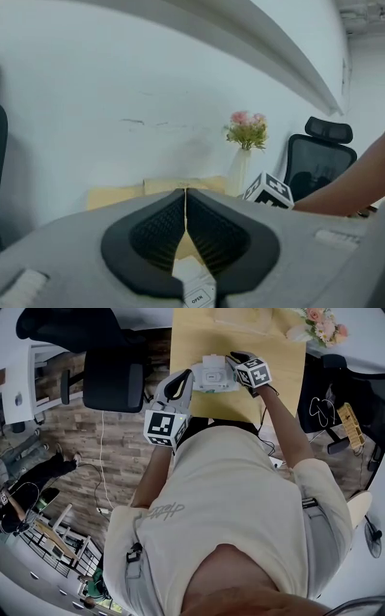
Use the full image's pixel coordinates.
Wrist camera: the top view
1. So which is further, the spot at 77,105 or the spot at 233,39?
The spot at 233,39.
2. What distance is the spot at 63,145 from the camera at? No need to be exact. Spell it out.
Fifteen inches.
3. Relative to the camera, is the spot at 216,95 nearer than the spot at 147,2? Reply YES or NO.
NO.
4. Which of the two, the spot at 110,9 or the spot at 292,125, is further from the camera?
The spot at 292,125.
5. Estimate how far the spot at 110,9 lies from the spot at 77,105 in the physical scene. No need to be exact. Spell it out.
Thirteen inches.
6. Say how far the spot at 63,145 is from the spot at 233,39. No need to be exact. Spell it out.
Thirty-one inches.
